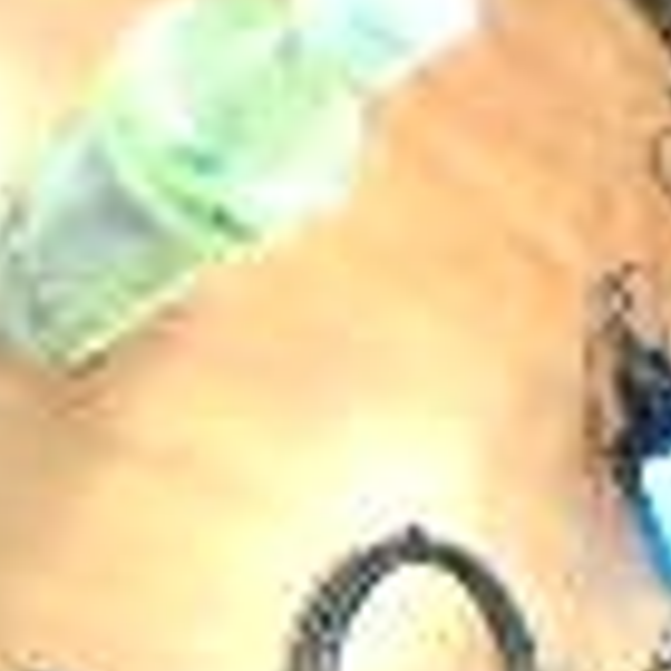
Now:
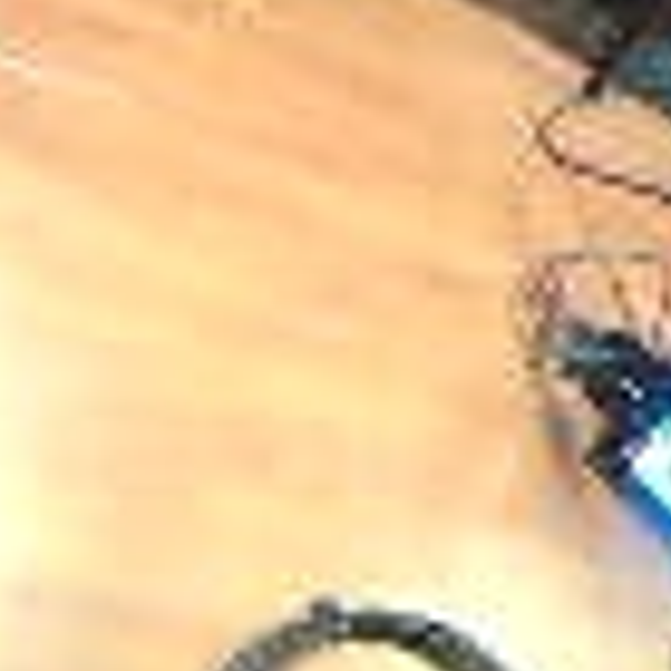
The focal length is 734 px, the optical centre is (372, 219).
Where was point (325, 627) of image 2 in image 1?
[414, 550]
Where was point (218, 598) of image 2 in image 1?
[336, 503]
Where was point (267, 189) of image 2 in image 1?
[422, 135]
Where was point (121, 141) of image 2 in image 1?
hidden
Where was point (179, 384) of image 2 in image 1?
[336, 310]
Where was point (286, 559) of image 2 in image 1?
[385, 481]
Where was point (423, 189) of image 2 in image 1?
[538, 166]
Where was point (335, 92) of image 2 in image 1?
[486, 46]
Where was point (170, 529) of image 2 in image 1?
[312, 441]
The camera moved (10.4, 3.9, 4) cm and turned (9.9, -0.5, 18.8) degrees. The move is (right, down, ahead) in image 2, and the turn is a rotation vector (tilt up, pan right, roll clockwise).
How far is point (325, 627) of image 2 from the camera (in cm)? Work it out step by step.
In image 1: (414, 550)
Lens distortion: too large to triangulate
Estimated depth ≈ 27.4 cm
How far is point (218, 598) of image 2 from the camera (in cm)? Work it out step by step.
In image 1: (336, 503)
Lens distortion: too large to triangulate
Estimated depth ≈ 27.4 cm
